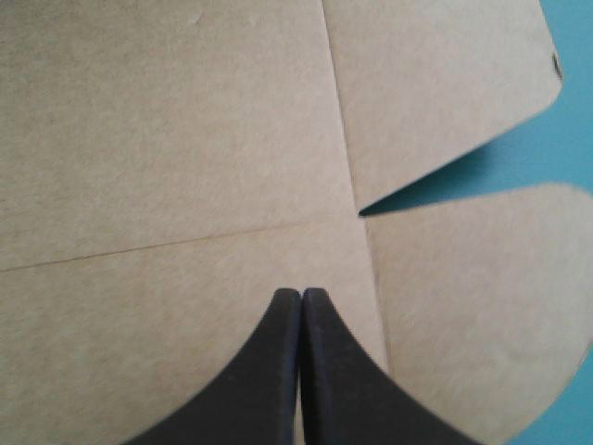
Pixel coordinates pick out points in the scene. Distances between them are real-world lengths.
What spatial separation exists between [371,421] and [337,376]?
0.046 feet

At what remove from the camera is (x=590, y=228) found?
0.754 feet

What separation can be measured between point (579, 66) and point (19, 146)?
312mm

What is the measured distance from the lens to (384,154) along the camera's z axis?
241 mm

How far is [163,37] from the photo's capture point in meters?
0.265

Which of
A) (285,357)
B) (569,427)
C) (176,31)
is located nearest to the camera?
(285,357)

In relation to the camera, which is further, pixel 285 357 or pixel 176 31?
pixel 176 31

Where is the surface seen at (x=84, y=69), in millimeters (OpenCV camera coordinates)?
(-118, -73, 258)

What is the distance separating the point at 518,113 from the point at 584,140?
1.57 inches

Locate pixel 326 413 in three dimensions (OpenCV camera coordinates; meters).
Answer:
(0.005, 0.031, 0.067)

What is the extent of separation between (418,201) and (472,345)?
0.242ft

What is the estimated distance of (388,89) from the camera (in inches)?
10.03

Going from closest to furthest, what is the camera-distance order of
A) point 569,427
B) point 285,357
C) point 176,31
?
point 285,357
point 569,427
point 176,31

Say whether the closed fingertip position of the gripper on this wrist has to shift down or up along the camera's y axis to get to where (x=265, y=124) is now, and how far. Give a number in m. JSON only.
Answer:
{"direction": "up", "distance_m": 0.074}

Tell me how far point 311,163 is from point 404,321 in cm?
9.1

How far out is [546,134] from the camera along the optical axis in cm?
25.1

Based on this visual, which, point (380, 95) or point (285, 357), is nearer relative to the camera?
point (285, 357)

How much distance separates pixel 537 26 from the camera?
0.264 meters

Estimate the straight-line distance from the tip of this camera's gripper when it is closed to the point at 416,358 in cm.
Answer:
11.2

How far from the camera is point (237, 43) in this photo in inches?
10.43

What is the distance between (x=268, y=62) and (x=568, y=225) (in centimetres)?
17.9

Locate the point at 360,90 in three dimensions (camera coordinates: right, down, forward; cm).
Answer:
(3.6, -6.2, 25.5)

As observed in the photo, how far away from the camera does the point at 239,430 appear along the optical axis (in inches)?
2.42

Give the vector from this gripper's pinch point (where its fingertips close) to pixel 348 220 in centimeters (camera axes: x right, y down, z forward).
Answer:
(2.6, -2.2, 10.9)

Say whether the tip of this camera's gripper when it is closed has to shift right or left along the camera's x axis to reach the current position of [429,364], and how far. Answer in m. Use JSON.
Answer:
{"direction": "right", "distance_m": 0.060}

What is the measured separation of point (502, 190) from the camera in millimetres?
241
